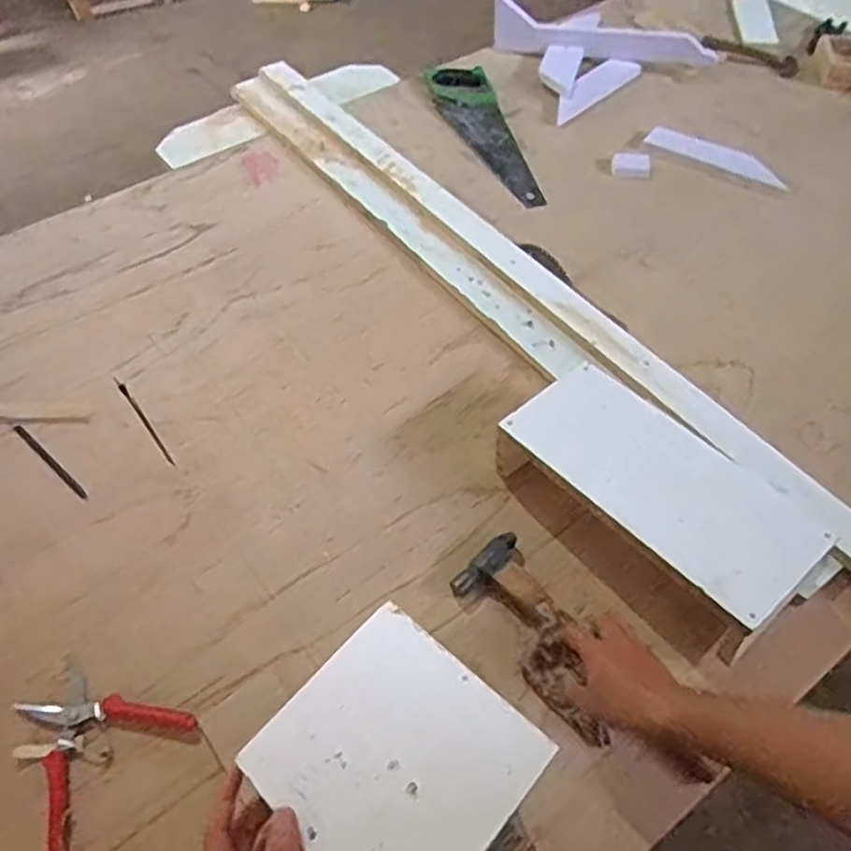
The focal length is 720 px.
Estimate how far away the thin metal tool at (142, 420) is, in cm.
93.7
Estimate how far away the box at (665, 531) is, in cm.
79.6
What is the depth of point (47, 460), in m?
0.892
